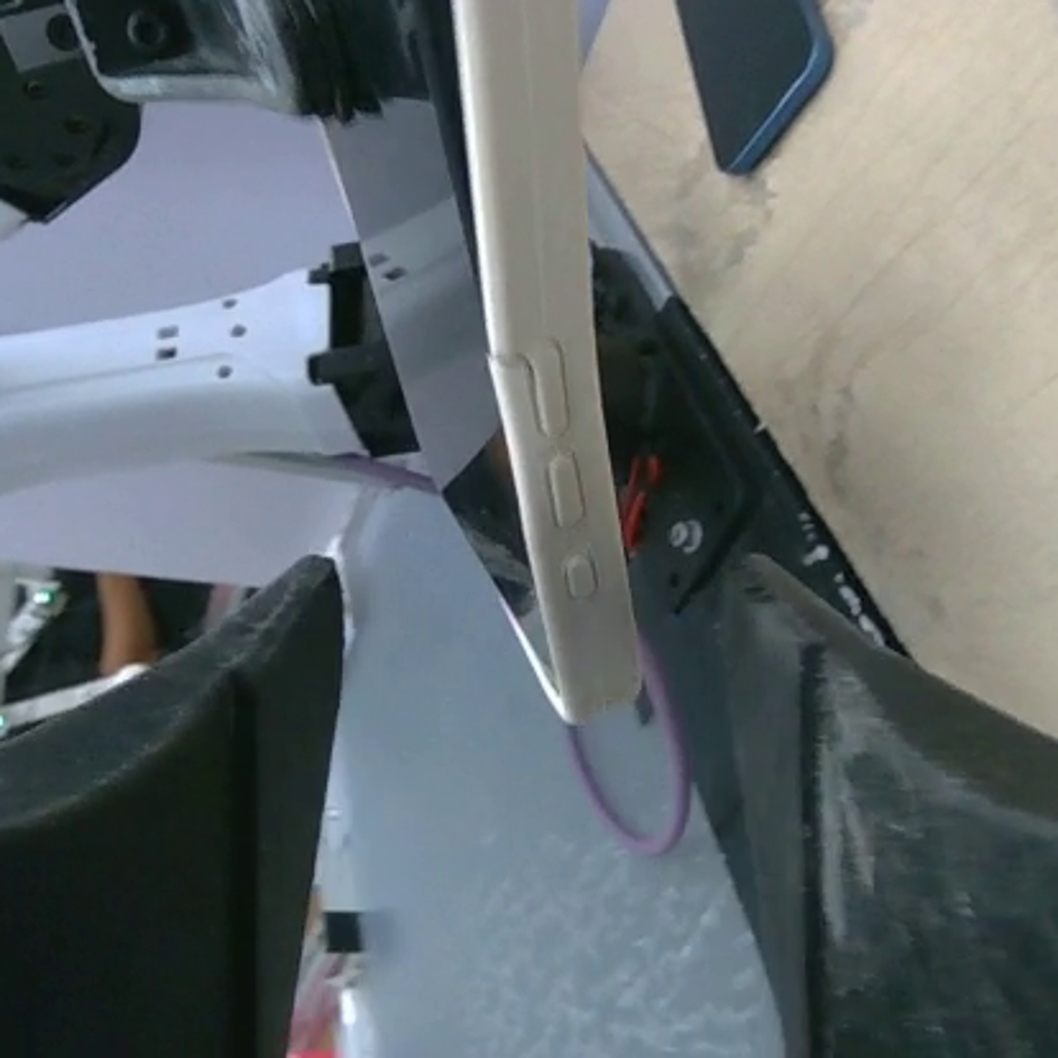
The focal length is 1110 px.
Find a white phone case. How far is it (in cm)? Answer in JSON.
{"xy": [553, 369], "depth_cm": 11.4}
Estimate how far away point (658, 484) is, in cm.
48.2
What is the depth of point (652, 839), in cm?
45.3
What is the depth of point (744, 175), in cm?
47.6
